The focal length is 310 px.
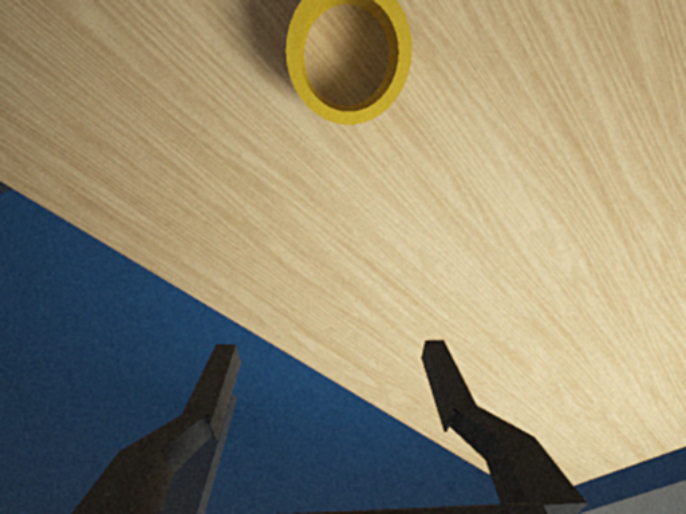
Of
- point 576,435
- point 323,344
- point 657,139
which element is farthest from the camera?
point 576,435

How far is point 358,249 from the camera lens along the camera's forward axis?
38.3 cm

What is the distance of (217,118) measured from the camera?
29.8 centimetres

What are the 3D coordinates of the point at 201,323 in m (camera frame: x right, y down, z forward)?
(-0.724, 0.340, 1.573)

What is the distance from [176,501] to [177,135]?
6.627ft

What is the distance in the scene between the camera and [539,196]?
35.3 cm

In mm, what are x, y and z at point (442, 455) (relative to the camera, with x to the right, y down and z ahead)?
(779, 1553, 2397)

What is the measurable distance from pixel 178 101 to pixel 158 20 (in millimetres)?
60

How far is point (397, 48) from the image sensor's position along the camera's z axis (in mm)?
239

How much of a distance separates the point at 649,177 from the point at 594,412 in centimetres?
49.1

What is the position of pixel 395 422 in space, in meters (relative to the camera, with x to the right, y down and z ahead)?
(0.366, 1.144, 2.123)

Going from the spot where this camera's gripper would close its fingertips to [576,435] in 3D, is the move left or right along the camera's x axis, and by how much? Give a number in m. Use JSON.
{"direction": "right", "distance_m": 0.495}

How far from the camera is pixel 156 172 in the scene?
12.74 inches

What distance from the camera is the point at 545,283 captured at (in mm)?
422

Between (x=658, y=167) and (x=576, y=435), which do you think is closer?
(x=658, y=167)

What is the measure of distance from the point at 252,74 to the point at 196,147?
93 millimetres

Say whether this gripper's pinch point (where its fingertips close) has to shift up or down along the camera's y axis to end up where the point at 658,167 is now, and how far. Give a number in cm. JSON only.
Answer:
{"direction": "up", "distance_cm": 13.6}

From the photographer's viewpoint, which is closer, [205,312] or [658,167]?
[658,167]

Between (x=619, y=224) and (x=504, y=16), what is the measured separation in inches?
11.17

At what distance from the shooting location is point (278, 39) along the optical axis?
0.267 metres

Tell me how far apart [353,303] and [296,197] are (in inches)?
6.69

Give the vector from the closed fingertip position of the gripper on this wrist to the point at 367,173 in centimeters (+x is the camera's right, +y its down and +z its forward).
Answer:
(3.1, -12.8, 20.9)

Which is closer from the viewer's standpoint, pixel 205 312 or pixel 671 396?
pixel 671 396

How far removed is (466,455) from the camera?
674 millimetres

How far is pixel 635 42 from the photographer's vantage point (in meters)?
0.277

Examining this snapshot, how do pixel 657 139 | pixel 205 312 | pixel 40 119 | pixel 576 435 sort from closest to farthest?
pixel 40 119, pixel 657 139, pixel 576 435, pixel 205 312

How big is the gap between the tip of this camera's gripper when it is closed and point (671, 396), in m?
0.806
